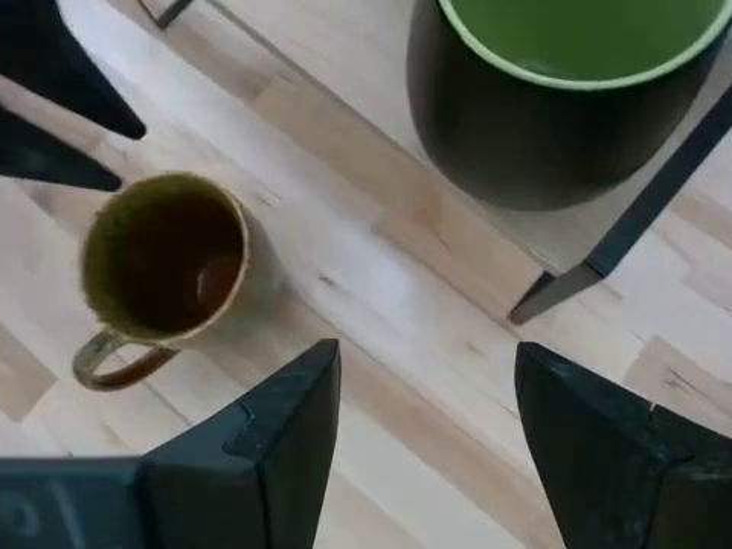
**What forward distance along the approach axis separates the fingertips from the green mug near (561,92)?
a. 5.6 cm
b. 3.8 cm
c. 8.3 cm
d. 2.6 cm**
b

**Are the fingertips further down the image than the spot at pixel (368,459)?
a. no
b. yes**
a

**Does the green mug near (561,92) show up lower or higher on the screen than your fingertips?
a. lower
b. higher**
b

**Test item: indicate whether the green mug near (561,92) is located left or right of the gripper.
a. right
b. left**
a

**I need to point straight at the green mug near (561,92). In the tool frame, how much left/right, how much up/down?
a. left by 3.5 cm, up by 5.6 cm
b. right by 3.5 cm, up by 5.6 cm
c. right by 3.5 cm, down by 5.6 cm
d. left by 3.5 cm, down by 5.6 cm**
b

